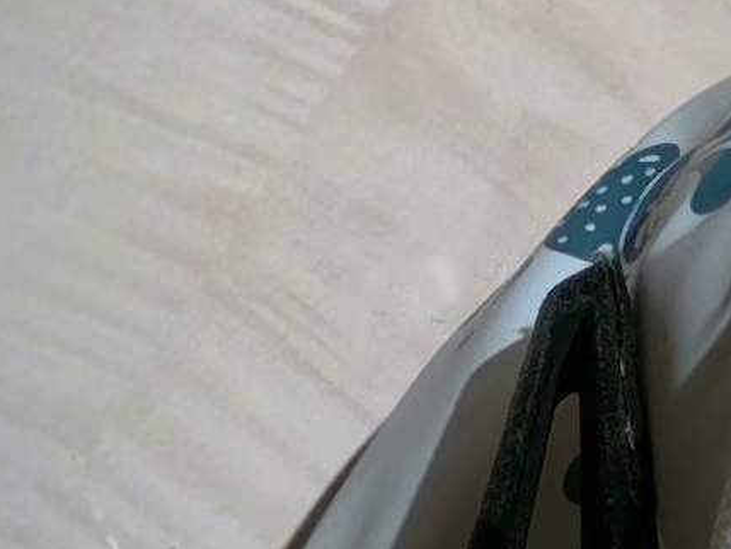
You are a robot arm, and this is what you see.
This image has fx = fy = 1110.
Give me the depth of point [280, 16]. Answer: In this image, the depth of point [280, 16] is roughly 26.8 cm.
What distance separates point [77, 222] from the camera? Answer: Point [77, 222] is at a depth of 24.2 cm.
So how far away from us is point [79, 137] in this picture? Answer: Point [79, 137] lies at roughly 24.8 cm from the camera.
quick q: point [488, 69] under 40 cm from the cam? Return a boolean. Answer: True
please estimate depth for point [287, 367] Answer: Seen from the camera, point [287, 367] lies at a depth of 23.9 cm.
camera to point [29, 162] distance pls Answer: The camera sees point [29, 162] at a depth of 24.4 cm.
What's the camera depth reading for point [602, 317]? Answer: From the lens, point [602, 317] is about 10.7 cm away.
